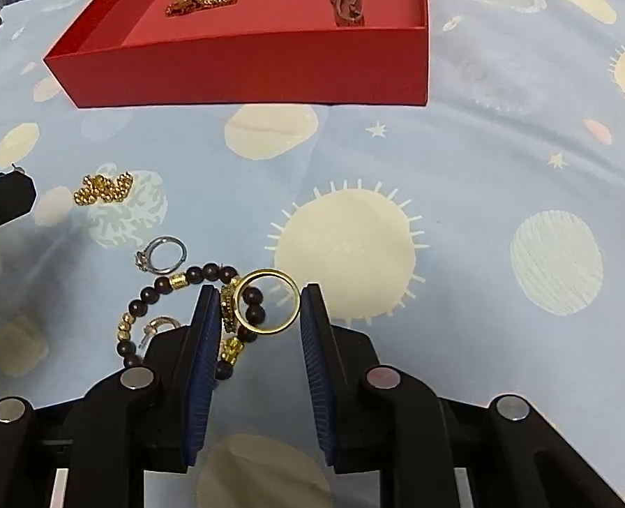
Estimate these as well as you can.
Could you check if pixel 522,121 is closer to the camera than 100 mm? No.
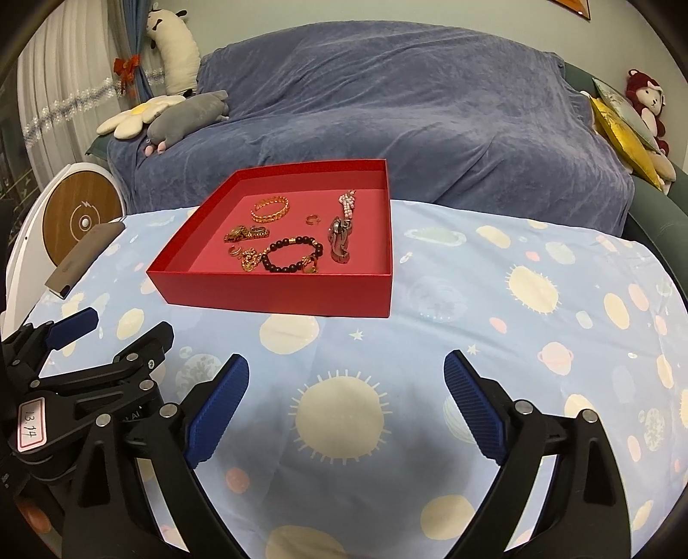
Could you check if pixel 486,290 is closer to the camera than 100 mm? No.
